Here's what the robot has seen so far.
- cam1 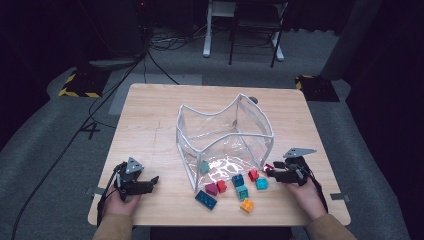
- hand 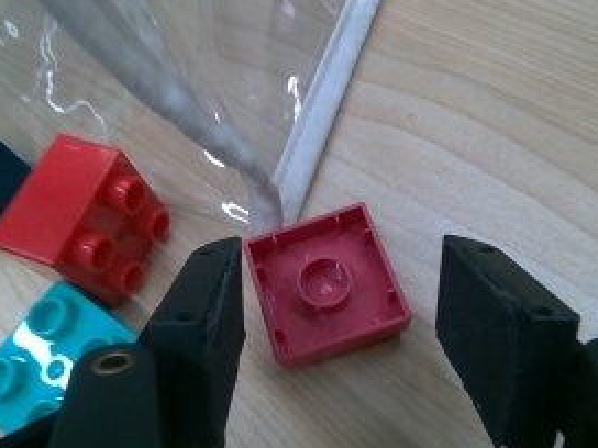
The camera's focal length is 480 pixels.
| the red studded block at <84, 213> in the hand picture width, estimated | 35 mm. |
